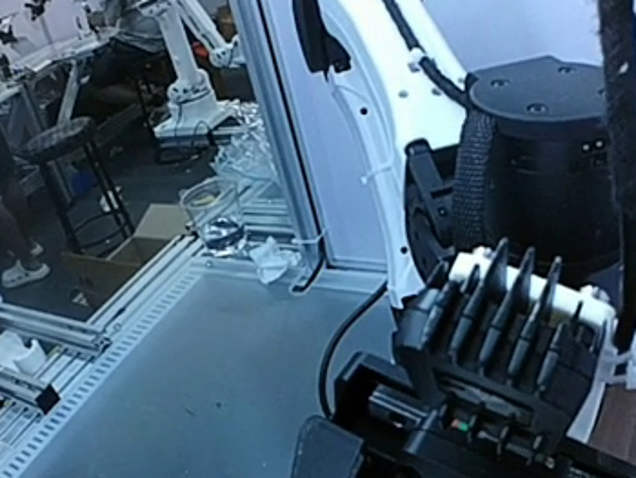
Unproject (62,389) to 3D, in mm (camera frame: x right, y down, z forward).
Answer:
(-323, 183, 714)

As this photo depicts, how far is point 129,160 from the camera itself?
367.2cm

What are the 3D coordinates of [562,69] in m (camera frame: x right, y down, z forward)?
(0.087, -0.062, 0.205)

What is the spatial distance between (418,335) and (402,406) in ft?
0.255

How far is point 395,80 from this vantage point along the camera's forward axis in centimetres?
32.2

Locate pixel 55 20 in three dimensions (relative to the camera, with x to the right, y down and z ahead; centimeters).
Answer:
(-152.3, -129.2, 323.8)

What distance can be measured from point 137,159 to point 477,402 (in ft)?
12.371

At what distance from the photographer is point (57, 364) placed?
76.1 cm

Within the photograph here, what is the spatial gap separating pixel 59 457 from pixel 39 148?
6.393 feet

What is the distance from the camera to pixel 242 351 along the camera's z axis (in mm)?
697

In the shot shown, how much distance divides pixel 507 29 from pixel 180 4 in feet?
2.919

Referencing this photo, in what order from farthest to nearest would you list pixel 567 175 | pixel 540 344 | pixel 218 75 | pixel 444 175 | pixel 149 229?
pixel 149 229 → pixel 218 75 → pixel 444 175 → pixel 567 175 → pixel 540 344

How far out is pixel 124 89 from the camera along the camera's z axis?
3553 millimetres

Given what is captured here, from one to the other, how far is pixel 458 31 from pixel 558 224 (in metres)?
0.420

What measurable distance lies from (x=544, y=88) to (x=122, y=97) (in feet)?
12.141

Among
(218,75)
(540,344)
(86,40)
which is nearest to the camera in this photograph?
(540,344)

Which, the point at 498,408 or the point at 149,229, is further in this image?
the point at 149,229

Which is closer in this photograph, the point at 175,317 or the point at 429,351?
the point at 429,351

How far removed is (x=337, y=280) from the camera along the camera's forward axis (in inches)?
30.43

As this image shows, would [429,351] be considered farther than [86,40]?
No

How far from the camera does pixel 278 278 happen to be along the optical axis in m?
0.799

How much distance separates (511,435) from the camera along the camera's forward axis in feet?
0.458

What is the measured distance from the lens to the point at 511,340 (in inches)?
3.85
